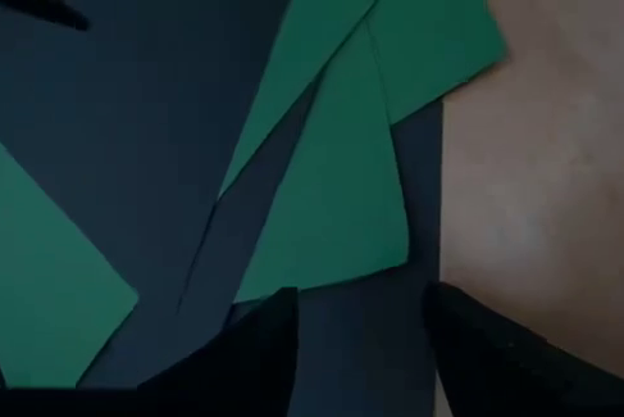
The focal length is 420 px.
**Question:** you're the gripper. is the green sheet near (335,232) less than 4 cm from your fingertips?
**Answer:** yes

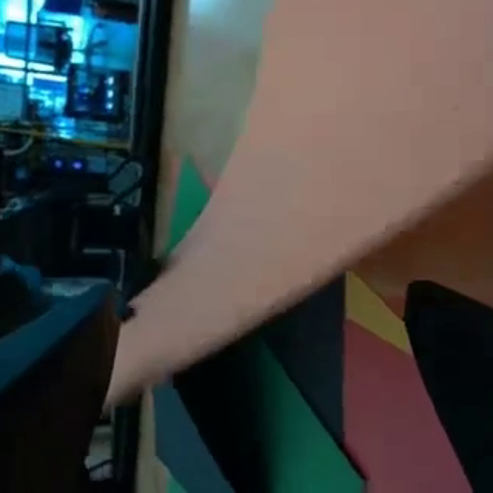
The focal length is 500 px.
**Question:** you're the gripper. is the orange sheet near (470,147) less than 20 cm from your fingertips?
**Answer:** yes

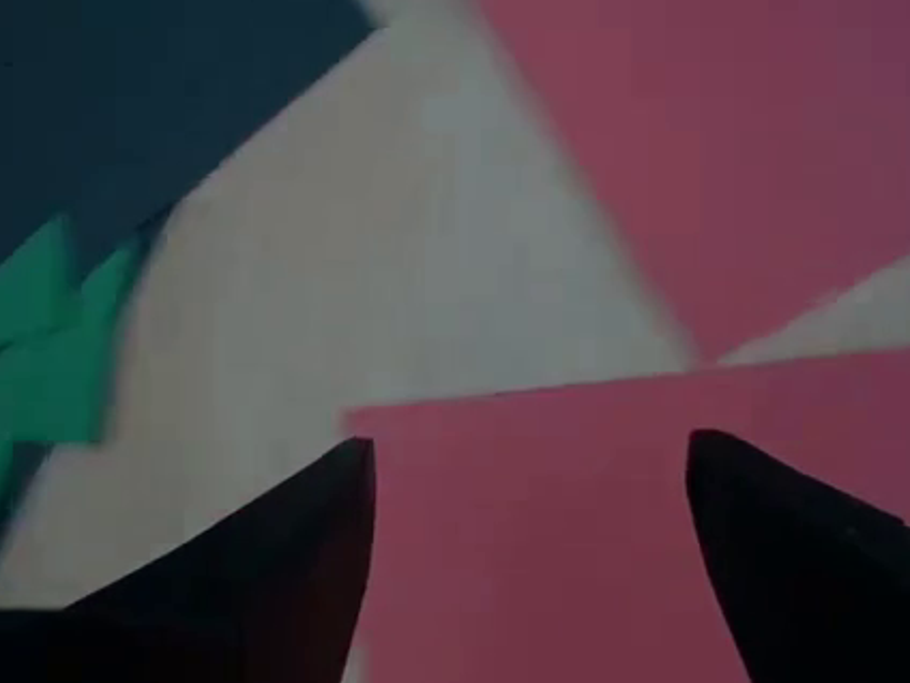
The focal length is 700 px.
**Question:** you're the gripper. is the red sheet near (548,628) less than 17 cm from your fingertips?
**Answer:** yes

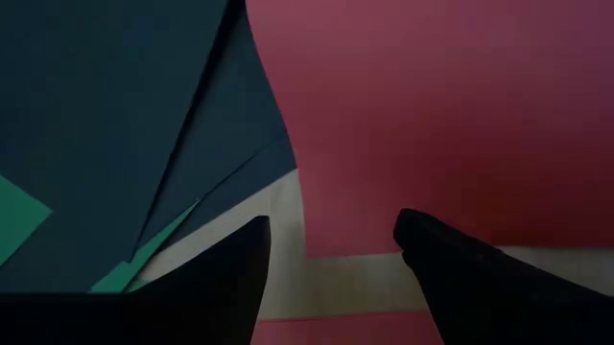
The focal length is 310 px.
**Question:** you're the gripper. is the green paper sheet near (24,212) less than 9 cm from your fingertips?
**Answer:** no

